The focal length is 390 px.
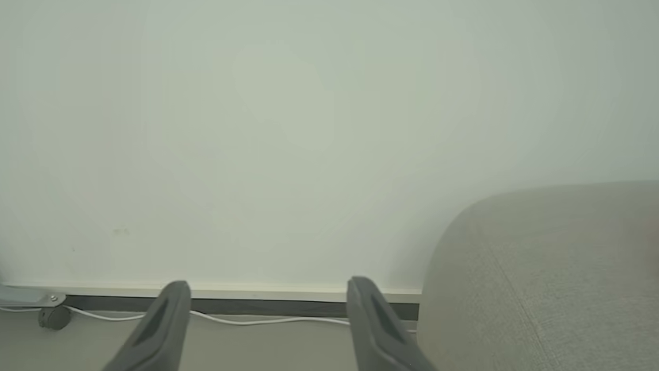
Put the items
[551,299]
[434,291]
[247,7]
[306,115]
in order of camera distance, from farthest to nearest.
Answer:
[306,115] → [247,7] → [434,291] → [551,299]

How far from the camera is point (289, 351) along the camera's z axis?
70.6cm

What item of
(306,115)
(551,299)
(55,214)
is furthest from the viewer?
(55,214)

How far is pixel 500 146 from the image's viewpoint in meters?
0.64

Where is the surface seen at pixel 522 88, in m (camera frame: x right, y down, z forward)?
(0.255, -0.126, 0.607)

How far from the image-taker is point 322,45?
1.931 ft

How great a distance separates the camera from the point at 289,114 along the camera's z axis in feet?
2.06

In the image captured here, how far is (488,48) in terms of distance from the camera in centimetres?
58.7

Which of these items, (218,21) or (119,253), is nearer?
(218,21)

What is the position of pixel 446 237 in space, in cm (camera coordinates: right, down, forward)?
(14.6, 6.8, 52.9)

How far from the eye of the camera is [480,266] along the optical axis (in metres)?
0.41

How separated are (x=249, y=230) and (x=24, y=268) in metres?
0.56

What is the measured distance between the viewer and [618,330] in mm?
282

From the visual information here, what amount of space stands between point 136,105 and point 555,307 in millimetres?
618

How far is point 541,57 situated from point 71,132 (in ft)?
2.37

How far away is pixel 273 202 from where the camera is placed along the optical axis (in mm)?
693

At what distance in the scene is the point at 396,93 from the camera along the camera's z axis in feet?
2.01

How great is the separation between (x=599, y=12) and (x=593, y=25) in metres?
0.01

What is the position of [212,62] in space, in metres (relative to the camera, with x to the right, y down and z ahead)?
(-0.176, -0.181, 0.598)

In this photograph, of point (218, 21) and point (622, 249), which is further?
point (218, 21)

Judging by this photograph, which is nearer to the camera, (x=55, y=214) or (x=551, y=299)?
(x=551, y=299)

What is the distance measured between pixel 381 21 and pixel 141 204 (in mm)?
499

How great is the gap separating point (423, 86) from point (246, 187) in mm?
313
